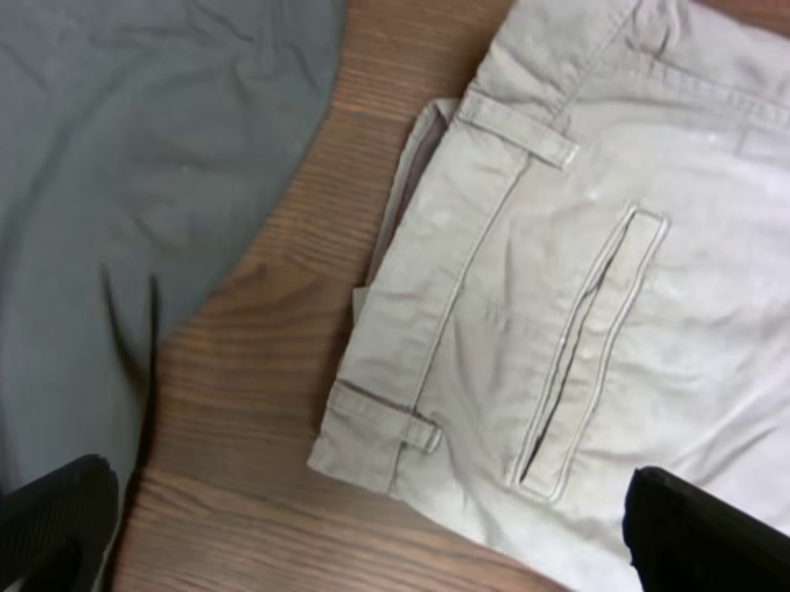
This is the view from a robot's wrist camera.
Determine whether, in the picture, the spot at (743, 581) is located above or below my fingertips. below
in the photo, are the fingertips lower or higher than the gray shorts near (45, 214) lower
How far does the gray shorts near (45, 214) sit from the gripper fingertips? approximately 9.3 inches
